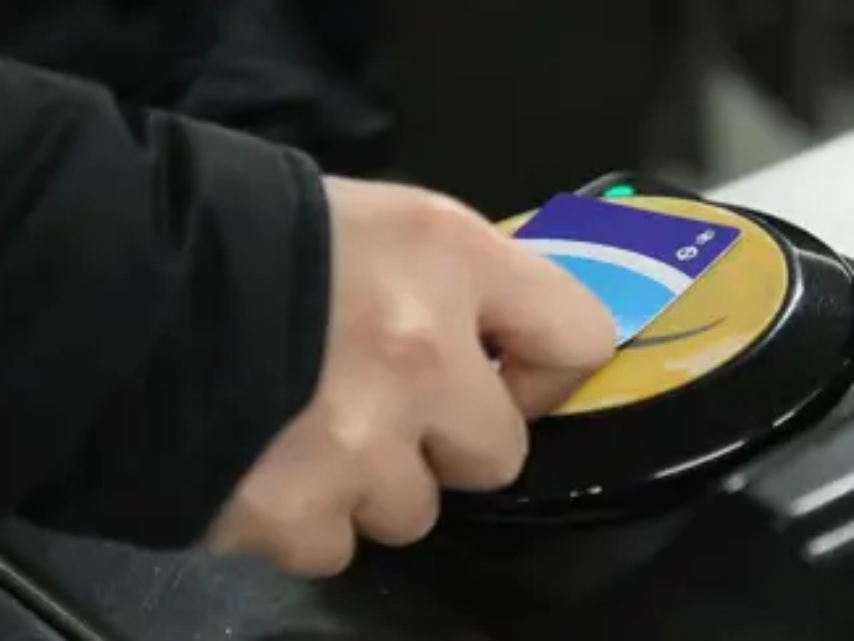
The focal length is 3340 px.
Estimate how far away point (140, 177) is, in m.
0.79
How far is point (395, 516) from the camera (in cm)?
82.5
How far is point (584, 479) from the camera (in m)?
0.83
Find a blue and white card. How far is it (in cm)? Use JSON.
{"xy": [626, 253], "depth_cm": 91.8}
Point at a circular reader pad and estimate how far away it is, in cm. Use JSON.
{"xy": [695, 379], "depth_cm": 84.6}
